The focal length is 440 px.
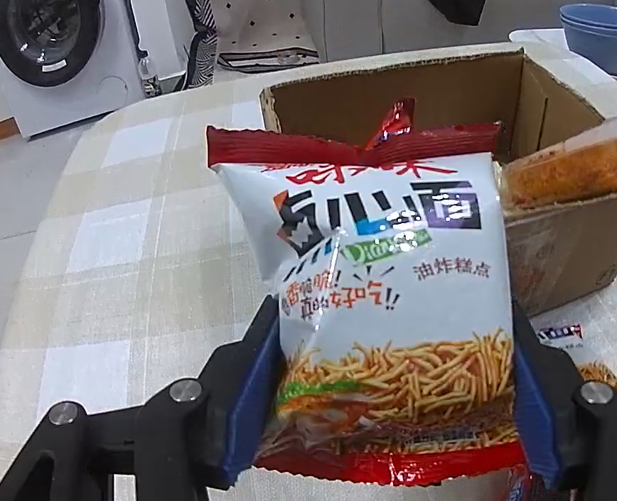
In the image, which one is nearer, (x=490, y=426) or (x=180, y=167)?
(x=490, y=426)

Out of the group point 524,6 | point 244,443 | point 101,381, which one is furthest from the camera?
point 524,6

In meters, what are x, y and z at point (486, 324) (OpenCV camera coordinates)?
(0.043, 0.019, 0.100)

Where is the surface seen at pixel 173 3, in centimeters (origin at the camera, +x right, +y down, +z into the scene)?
(-66.1, -106.5, 166.2)

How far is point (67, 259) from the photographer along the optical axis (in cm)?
42.1

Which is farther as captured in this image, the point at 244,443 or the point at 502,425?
the point at 502,425

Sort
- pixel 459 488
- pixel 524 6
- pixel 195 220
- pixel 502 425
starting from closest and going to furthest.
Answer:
pixel 502 425
pixel 459 488
pixel 195 220
pixel 524 6

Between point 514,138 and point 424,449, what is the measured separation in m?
0.38

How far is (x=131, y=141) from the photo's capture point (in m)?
0.57

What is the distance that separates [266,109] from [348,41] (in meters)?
1.39

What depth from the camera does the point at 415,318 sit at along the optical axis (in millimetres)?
103

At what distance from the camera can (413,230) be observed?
0.11m

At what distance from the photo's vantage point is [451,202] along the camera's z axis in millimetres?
119

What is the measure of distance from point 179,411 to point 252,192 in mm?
78

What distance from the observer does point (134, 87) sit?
175.1 centimetres

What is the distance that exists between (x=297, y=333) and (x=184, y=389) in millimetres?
34

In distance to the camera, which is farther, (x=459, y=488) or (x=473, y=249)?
(x=459, y=488)

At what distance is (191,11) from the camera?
1983 millimetres

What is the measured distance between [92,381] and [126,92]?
1.77 m

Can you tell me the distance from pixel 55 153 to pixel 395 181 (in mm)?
2044

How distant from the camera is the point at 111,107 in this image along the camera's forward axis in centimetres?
179.4

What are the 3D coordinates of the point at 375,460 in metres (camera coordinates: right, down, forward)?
(0.017, 0.061, 0.114)

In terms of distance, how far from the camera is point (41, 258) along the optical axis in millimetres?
426
